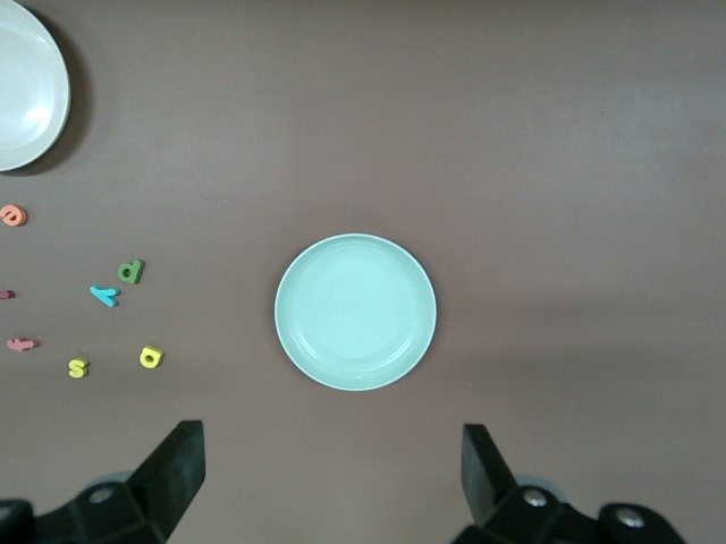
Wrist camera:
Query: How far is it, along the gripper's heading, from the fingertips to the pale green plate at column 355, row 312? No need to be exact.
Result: 39 cm
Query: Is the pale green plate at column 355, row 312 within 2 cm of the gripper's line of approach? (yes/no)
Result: No
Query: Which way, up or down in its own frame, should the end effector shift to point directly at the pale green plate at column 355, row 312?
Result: Down
